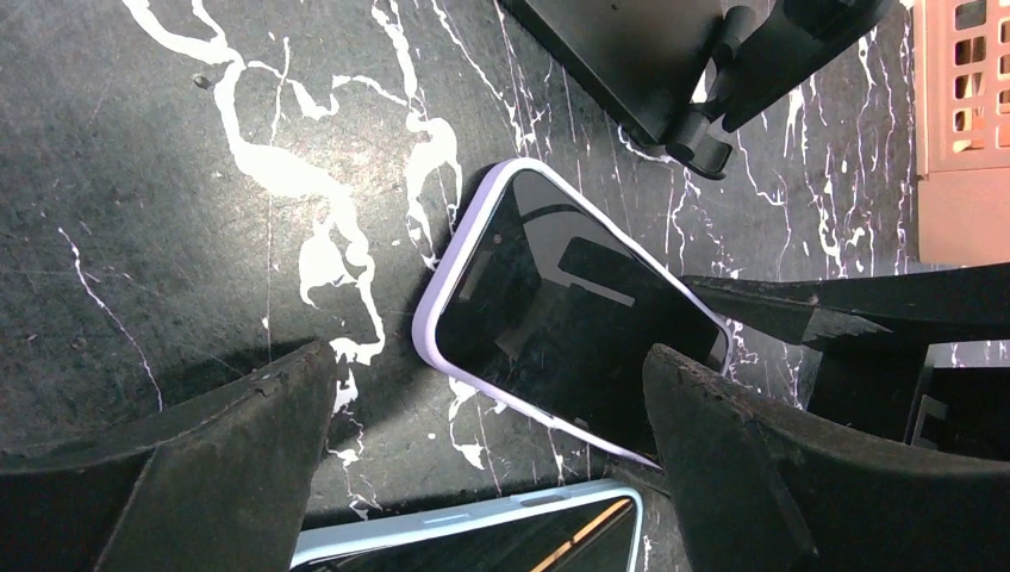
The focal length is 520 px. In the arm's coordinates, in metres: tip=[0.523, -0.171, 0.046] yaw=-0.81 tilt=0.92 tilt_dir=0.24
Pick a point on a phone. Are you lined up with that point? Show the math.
Phone: pixel (552, 303)
Going straight down, the gripper lands at: (459, 342)
Offset right in the picture ≈ 0.036 m
Offset up in the picture ≈ 0.010 m
Picture right, in the arm's axes = (cos(yaw), sin(yaw)) = (cos(-0.81), sin(-0.81)) = (0.689, -0.724)
Picture up, in the arm's axes = (-sin(yaw), cos(yaw)) = (0.724, 0.689)
Move = offset right × picture right + offset up × picture up = 0.036 × (0.689, -0.724) + 0.010 × (0.724, 0.689) = (0.032, -0.019) m
New position = tip + move = (0.523, -0.171) + (0.032, -0.019) = (0.555, -0.190) m
Distance to move = √(0.032² + (-0.019)²) = 0.037 m
Lined up (within 0.02 m)? 0.037 ≥ 0.02, so no
